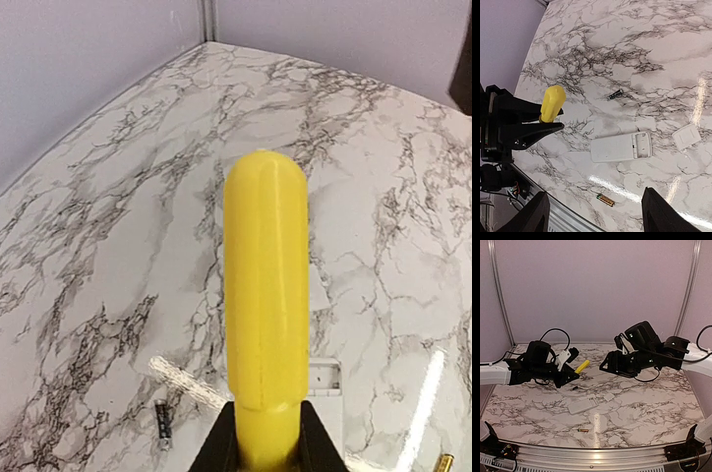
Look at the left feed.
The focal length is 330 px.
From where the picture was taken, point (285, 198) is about 7 cm away.
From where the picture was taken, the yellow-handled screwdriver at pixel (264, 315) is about 6 cm away.
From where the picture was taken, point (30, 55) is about 39 cm away.
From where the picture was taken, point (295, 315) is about 7 cm away.
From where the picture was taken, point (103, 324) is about 30 cm away.
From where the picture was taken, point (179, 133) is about 46 cm away.
